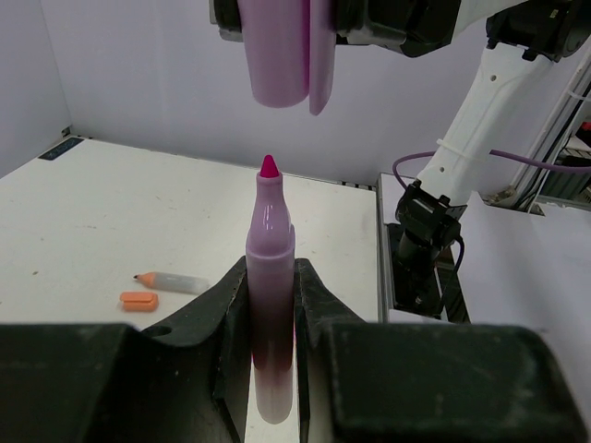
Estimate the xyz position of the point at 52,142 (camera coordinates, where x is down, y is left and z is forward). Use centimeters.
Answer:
(-18.7, 53.6, 81.3)

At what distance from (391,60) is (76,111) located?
713mm

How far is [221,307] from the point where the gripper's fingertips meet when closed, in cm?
5.9

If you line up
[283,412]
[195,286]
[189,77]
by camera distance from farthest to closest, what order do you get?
[189,77]
[195,286]
[283,412]

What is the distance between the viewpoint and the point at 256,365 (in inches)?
5.14

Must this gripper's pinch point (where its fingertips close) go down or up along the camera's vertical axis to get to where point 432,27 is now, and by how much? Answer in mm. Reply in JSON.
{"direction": "up", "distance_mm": 147}

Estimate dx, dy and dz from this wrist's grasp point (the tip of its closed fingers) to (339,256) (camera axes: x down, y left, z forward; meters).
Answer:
(0.035, -0.089, 0.452)

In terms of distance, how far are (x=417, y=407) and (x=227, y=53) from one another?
787 millimetres

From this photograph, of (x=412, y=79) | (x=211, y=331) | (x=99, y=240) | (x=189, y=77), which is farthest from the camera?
(x=189, y=77)

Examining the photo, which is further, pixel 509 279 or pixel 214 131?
pixel 214 131

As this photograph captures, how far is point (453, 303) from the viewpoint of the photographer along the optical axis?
555 millimetres

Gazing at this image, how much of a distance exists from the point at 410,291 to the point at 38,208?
2.046ft

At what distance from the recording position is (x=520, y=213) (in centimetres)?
77.5

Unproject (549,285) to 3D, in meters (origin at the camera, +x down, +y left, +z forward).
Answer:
(0.103, -0.442, 0.607)

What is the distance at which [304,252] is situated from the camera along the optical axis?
597mm

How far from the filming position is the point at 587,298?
1.942ft

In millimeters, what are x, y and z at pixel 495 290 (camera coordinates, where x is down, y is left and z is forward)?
(106, -336, 585)

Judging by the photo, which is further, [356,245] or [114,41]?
[114,41]

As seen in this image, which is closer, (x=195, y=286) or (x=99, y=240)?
(x=195, y=286)

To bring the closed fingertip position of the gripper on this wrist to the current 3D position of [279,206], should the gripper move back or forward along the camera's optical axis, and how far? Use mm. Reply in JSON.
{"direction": "back", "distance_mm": 47}

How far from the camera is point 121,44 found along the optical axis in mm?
740

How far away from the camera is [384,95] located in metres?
0.72

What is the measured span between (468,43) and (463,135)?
0.32 meters

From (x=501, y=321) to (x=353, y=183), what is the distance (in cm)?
42.7

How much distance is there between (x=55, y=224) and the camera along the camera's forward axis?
58.1 cm

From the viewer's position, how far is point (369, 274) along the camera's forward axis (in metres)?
0.58

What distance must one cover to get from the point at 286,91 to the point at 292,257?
0.05m
